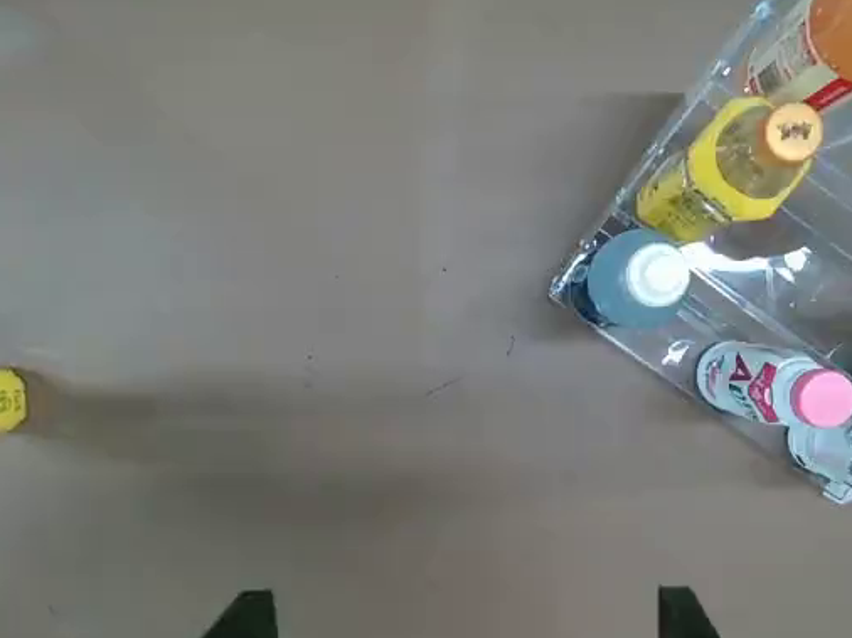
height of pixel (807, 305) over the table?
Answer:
It's 3.2 inches up.
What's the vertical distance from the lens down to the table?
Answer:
The camera is at 24.8 inches.
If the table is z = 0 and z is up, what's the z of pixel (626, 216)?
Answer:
Its height is 3.6 inches.
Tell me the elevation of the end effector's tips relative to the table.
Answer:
The tips are 18.8 inches up.
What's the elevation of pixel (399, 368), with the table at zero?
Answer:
Its height is 0.0 inches.
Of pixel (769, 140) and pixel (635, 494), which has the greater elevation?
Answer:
It's pixel (769, 140).
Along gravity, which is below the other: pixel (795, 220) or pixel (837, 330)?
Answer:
It's pixel (837, 330).
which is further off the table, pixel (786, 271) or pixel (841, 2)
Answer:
Pixel (841, 2) is higher.
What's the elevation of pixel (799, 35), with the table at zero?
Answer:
It's 11.0 inches up.
